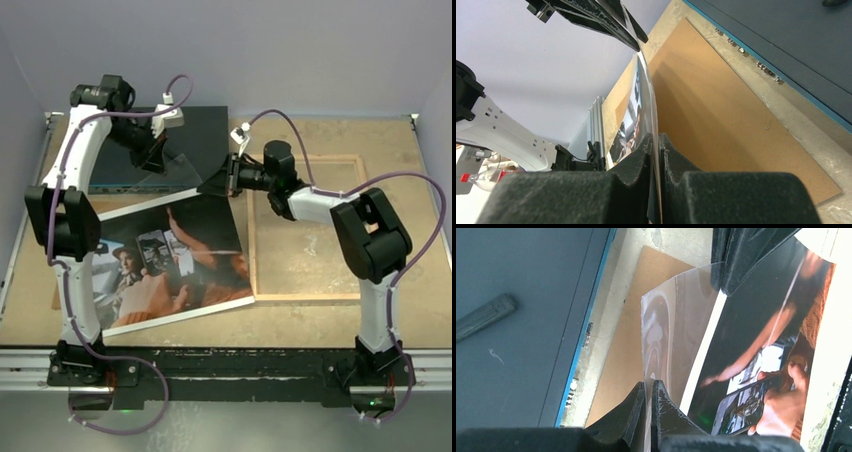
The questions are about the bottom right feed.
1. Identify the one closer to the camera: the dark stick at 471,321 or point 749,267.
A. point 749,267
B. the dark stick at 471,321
A
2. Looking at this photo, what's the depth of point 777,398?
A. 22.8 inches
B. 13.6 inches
B
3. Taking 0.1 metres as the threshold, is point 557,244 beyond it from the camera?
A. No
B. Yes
B
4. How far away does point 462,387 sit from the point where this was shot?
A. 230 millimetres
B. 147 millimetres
A
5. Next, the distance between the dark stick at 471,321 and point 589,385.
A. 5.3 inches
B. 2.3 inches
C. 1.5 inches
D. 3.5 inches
A
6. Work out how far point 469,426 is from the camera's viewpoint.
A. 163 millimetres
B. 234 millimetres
B
